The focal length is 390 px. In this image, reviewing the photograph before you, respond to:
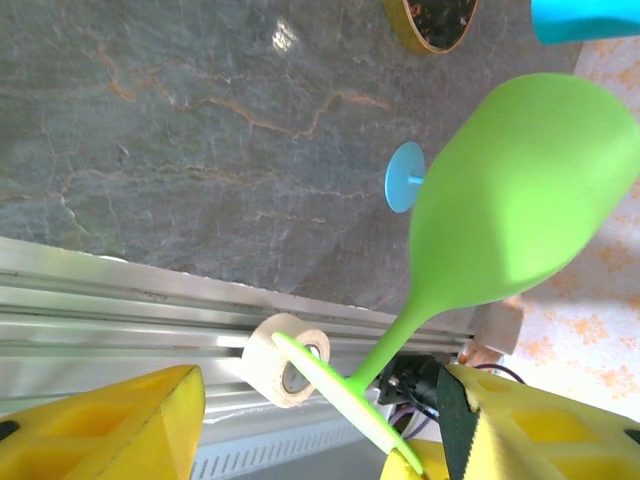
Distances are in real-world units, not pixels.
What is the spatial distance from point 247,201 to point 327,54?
128 millimetres

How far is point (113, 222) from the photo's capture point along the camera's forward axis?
0.214m

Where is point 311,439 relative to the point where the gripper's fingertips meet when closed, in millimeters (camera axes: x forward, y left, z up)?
(318, 5, -174)

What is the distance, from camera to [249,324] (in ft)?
1.033

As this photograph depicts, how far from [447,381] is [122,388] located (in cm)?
6.9

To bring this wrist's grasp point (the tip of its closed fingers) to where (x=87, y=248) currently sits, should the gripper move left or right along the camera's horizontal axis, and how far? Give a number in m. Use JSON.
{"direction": "left", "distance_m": 0.123}

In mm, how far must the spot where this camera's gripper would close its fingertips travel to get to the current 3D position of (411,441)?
71

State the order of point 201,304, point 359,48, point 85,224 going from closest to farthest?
point 85,224
point 201,304
point 359,48

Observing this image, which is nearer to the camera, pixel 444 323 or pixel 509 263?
pixel 509 263

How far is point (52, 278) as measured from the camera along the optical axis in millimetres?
203

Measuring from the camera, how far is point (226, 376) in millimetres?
308

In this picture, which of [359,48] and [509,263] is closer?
[509,263]

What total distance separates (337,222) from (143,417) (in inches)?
11.64

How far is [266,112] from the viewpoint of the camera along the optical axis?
270 mm

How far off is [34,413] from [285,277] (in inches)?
10.01

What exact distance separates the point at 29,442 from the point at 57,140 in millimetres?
166

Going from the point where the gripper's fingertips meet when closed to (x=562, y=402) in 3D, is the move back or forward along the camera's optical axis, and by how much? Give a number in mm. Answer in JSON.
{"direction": "back", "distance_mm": 24}

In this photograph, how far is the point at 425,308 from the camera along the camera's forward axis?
165 millimetres

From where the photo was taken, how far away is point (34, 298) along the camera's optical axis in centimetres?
20.0

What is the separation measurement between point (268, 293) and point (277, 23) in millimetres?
196

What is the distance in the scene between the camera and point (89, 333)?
22.2 centimetres

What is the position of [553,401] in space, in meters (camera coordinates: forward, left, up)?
(0.071, -0.043, -0.029)

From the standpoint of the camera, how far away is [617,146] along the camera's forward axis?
5.99 inches

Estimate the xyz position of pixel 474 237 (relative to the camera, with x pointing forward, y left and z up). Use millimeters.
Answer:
(161, -65, 1)

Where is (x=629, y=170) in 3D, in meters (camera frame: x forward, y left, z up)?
(0.156, -0.126, 0.028)

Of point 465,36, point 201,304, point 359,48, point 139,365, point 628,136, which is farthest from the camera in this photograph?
point 465,36

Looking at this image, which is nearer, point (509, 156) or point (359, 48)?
point (509, 156)
